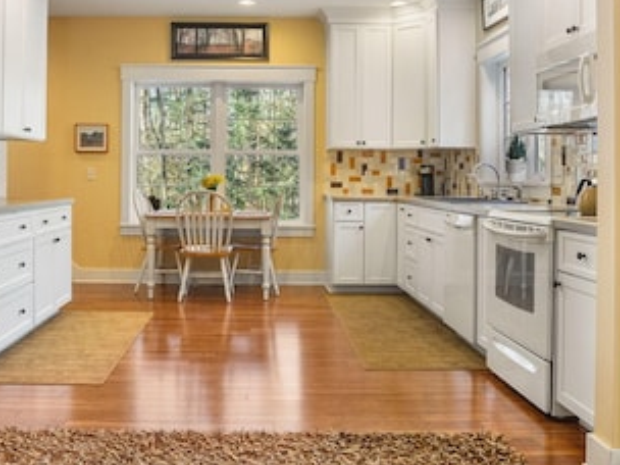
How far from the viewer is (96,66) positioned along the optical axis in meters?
6.04

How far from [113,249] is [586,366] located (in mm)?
4590

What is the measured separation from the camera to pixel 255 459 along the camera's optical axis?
2.45 metres

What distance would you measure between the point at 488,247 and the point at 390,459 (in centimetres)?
161

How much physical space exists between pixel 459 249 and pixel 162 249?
2.93m

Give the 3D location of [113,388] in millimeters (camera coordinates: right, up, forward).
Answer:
(-993, -771, 3217)

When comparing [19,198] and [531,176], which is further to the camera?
[19,198]

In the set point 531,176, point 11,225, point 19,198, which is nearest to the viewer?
point 11,225

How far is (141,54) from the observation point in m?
6.05

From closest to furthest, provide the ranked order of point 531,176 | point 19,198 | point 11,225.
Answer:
1. point 11,225
2. point 531,176
3. point 19,198

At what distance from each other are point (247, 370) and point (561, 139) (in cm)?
240

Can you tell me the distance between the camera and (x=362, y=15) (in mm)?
5916

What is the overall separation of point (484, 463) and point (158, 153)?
15.2ft

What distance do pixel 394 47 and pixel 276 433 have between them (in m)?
4.25

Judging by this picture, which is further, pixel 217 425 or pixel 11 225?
pixel 11 225

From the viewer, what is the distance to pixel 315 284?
641cm

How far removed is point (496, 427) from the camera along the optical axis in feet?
9.63

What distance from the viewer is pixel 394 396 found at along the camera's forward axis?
326 cm

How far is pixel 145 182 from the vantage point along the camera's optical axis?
628cm

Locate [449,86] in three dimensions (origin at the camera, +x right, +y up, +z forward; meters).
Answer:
(1.19, 1.28, 5.57)

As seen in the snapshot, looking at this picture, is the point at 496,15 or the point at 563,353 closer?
the point at 563,353

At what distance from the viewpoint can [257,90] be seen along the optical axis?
20.8 ft

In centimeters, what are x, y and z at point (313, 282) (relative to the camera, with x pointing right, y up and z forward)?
(1, -47, 643)
